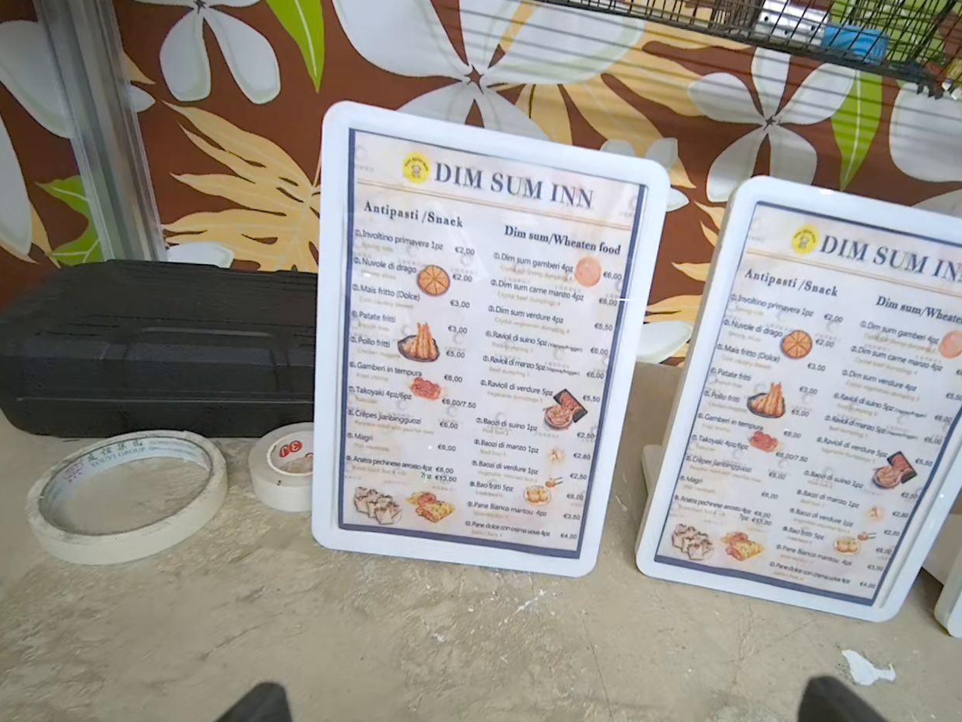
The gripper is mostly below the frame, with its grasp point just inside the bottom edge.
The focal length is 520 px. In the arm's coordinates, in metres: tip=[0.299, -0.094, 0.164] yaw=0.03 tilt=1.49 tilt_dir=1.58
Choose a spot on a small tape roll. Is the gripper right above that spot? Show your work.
Small tape roll: pixel (282, 471)
Spot straight below the gripper: below the image
Offset right in the image ≈ -0.141 m
Offset up in the image ≈ 0.201 m
Image right, in the arm's axes = (cos(yaw), sin(yaw)) = (cos(0.03), sin(0.03)) = (1.000, 0.030)
Image up, in the arm's axes = (-sin(yaw), cos(yaw)) = (-0.030, 1.000)
Move = offset right × image right + offset up × image up = -0.141 × (1.000, 0.030) + 0.201 × (-0.030, 1.000) = (-0.147, 0.197) m
New position = tip + move = (0.299, -0.094) + (-0.147, 0.197) = (0.152, 0.103) m
Length of the move = √((-0.147)² + 0.197²) = 0.246 m
Lined up (within 0.02 m)? 0.246 ≥ 0.02, so no
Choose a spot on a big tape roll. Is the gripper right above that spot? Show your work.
Big tape roll: pixel (131, 494)
Spot straight below the gripper: below the image
Offset right in the image ≈ -0.224 m
Offset up in the image ≈ 0.187 m
Image right, in the arm's axes = (cos(yaw), sin(yaw)) = (cos(0.03), sin(0.03)) = (1.000, 0.030)
Image up, in the arm's axes = (-sin(yaw), cos(yaw)) = (-0.030, 1.000)
Move = offset right × image right + offset up × image up = -0.224 × (1.000, 0.030) + 0.187 × (-0.030, 1.000) = (-0.230, 0.180) m
New position = tip + move = (0.299, -0.094) + (-0.230, 0.180) = (0.069, 0.086) m
Length of the move = √((-0.230)² + 0.180²) = 0.292 m
Lined up (within 0.02 m)? 0.292 ≥ 0.02, so no
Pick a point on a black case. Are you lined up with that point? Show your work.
Black case: pixel (146, 346)
Spot straight below the gripper: below the image
Offset right in the image ≈ -0.234 m
Offset up in the image ≈ 0.237 m
Image right, in the arm's axes = (cos(yaw), sin(yaw)) = (cos(0.03), sin(0.03)) = (1.000, 0.030)
Image up, in the arm's axes = (-sin(yaw), cos(yaw)) = (-0.030, 1.000)
Move = offset right × image right + offset up × image up = -0.234 × (1.000, 0.030) + 0.237 × (-0.030, 1.000) = (-0.241, 0.230) m
New position = tip + move = (0.299, -0.094) + (-0.241, 0.230) = (0.058, 0.136) m
Length of the move = √((-0.241)² + 0.230²) = 0.333 m
Lined up (within 0.02 m)? 0.333 ≥ 0.02, so no
